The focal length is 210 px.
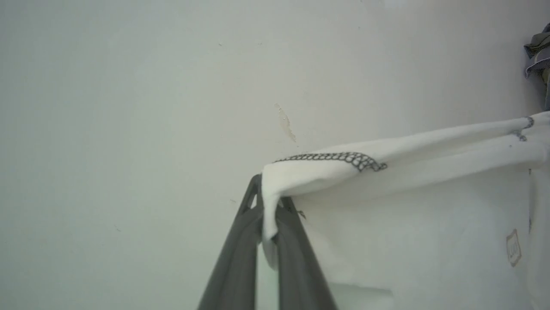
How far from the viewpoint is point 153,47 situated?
0.248m

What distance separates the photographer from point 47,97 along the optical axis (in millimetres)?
211

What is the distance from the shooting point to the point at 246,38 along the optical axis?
0.268 meters

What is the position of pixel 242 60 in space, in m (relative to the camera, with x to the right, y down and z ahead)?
(-0.038, -0.114, 0.268)

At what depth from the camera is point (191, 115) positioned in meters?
0.246

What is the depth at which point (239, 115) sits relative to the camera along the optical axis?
254 mm

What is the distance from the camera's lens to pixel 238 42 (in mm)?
269

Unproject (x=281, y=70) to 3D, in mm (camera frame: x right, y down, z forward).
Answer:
(11, -102, 269)

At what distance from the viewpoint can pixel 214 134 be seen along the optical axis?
24.5 cm

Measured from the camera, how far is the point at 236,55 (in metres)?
0.268

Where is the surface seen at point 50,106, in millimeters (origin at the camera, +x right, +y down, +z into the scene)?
(-231, -46, 210)

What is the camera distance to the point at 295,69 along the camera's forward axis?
27.2 cm
